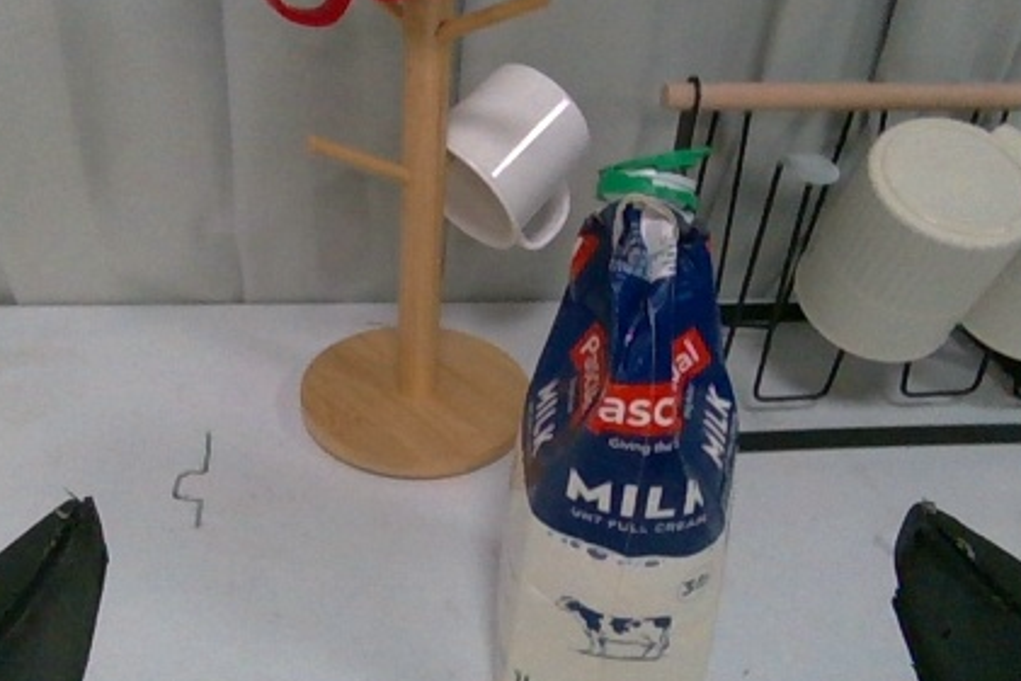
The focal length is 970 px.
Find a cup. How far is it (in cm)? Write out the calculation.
Position in the image: (520, 134)
Edges: (517, 64), (517, 243)
Size in the image = 243 - 64 = 179 px
Physical size ≈ 9.0 cm
Distance = focal length · physical size / size in the image = 970 · 9.0 / 179 = 48.8 cm
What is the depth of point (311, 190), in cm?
55.9
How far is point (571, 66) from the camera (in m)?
0.523
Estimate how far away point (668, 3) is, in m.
0.516
